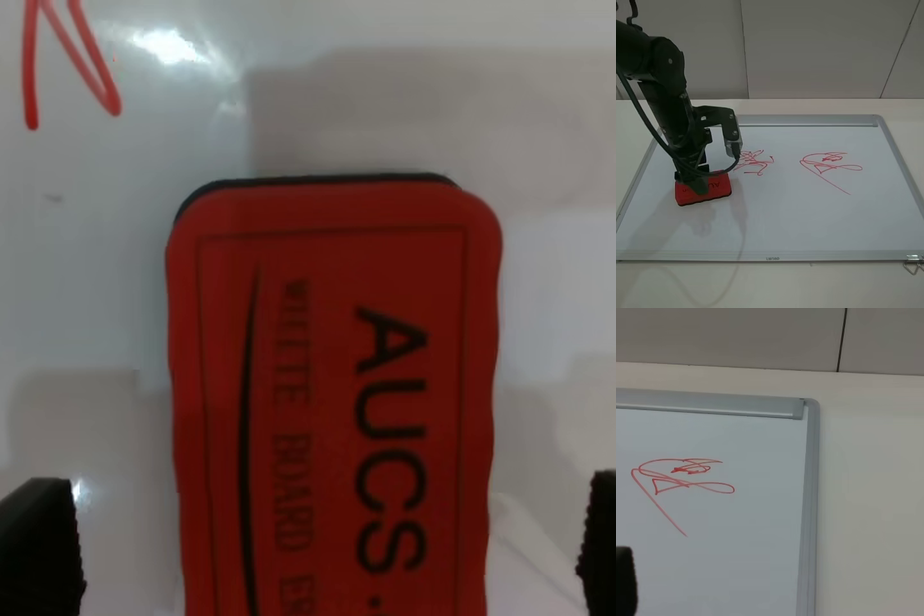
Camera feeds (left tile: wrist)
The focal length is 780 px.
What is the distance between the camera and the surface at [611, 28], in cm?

approximately 14.1 centimeters

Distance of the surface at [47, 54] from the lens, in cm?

approximately 13.7 centimeters

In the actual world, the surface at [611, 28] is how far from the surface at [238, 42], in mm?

approximately 66 millimeters

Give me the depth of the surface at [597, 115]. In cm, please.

approximately 14.4 centimeters

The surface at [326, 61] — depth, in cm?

approximately 13.9 centimeters

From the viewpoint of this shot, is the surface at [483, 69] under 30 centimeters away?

yes

